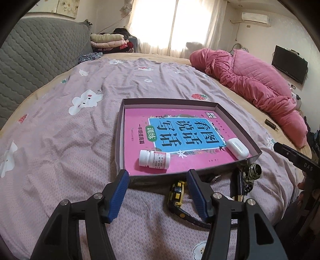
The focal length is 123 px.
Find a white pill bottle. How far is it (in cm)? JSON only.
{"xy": [154, 158], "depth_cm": 17.8}
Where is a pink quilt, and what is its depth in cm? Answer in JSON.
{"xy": [250, 78], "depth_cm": 60.2}
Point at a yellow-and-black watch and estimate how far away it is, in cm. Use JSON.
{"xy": [177, 193], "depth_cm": 14.8}
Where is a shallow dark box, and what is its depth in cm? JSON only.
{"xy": [235, 126], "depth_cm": 29.5}
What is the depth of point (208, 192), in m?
0.08
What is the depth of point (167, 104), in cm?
33.8
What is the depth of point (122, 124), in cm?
25.7
